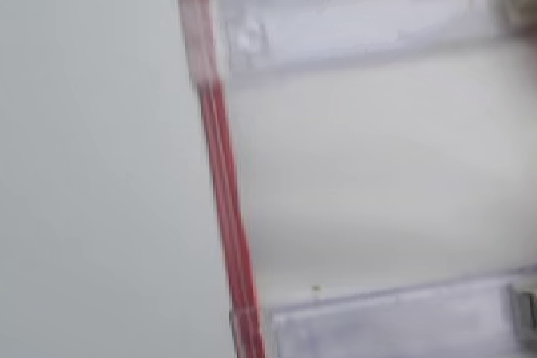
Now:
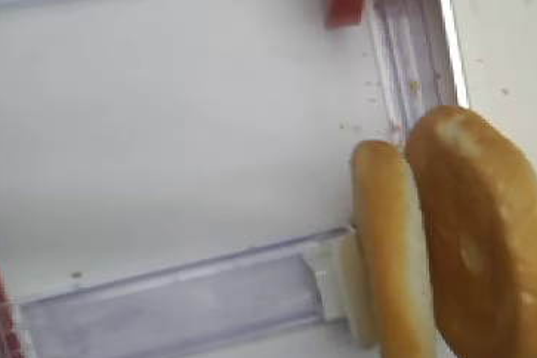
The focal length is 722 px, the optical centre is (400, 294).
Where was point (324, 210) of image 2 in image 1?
[535, 249]
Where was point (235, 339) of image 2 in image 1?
out of view
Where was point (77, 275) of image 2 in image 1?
[316, 289]
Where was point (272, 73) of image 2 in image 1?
[502, 126]
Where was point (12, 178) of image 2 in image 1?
[277, 202]
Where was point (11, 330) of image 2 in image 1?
[257, 332]
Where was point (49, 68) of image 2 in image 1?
[319, 114]
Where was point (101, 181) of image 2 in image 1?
[347, 210]
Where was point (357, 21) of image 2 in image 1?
out of view
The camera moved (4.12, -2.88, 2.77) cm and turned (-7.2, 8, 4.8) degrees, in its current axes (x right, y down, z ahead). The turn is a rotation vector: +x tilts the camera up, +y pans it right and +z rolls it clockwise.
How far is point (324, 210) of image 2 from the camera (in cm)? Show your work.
Match in image 1: (535, 249)
Lens distortion: small
Without the rotation = (535, 249) rotated by (7.2, -8, -4.8) degrees = (426, 151)
Parallax in x = 426 - 324 = 102 px
Pixels from centre = 426 - 400 = 26 px
Depth = (focal length × move right - pixels from centre × move ahead) / parallax = (722 × 4.12 - 26 × 2.77) / 102 = (2974.64 - 72.02) / 102 = 2902.62 / 102 = 28.5 cm
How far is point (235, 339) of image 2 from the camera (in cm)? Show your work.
Match in image 1: out of view, so can't triangulate
Depth ≈ 29.0 cm
